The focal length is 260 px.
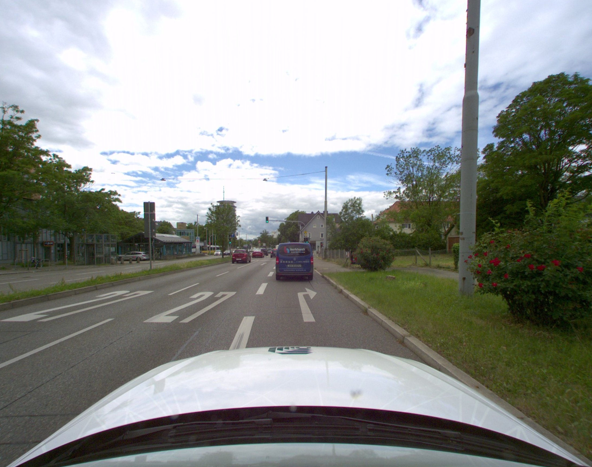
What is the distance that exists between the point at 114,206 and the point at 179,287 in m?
41.4

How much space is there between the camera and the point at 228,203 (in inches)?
1358

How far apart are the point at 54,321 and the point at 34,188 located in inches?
931

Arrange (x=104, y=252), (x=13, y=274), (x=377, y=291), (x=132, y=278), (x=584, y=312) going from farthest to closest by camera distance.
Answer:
(x=104, y=252), (x=13, y=274), (x=132, y=278), (x=377, y=291), (x=584, y=312)

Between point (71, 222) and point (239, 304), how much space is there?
32.6 metres

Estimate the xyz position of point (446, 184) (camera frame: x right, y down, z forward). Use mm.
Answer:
(21437, -6819, 38741)

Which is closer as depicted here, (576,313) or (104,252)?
(576,313)

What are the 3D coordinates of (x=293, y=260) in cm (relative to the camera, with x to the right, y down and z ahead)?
(-16, 126, 1199)

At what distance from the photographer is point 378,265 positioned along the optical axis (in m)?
13.1

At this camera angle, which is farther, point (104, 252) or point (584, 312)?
point (104, 252)

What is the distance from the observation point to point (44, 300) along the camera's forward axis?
23.1 feet

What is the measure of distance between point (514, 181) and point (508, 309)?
25.2 metres

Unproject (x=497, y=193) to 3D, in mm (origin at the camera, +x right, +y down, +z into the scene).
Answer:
(18947, -3631, 25707)

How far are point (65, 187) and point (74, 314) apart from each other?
107ft

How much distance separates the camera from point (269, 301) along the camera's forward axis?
24.8 ft

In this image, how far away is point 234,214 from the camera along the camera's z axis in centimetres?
3398

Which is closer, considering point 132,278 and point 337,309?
point 337,309

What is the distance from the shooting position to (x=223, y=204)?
33323mm

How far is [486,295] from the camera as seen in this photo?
6.21 meters

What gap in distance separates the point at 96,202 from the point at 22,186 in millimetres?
10871

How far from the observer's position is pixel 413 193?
3873cm

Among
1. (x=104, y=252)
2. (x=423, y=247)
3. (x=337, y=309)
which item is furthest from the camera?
(x=423, y=247)

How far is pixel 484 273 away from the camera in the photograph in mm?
5013
